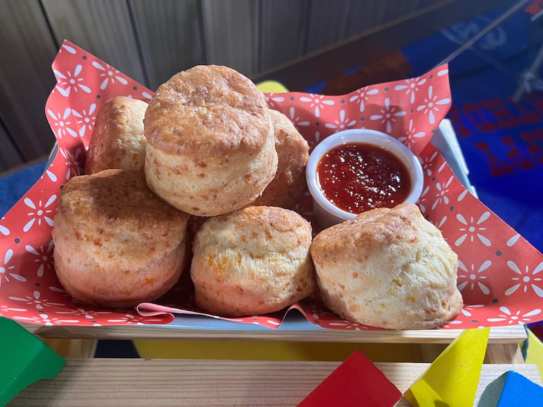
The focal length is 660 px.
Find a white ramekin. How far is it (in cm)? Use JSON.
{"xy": [364, 137], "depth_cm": 35.6}
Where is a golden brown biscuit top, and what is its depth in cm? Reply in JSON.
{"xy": [118, 202], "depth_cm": 28.0}
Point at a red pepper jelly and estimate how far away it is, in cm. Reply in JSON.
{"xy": [362, 178], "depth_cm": 34.2}
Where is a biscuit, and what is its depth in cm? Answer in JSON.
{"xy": [388, 270], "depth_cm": 27.2}
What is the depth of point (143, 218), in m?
0.278
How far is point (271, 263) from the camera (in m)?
0.285
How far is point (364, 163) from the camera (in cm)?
35.0
